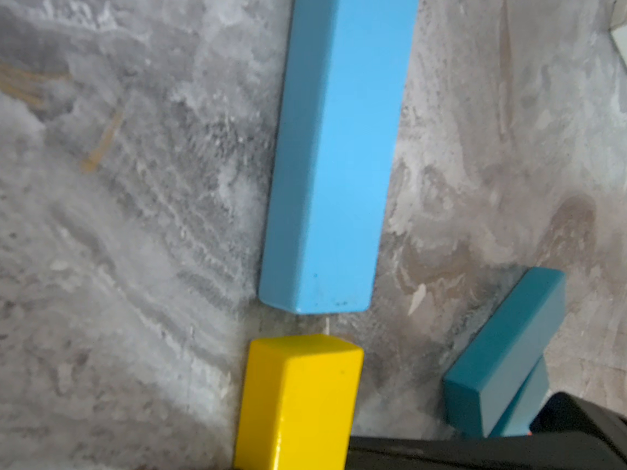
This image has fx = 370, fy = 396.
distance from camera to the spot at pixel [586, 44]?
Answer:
Looks like 9.2 inches.
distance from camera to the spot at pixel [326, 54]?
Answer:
Looks like 3.3 inches.
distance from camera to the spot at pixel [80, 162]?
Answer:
Looks like 2.4 inches.
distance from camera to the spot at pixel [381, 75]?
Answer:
Looks like 3.7 inches.
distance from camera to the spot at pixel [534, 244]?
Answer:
Looks like 8.9 inches.
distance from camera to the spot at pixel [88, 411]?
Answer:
Looks like 2.5 inches.
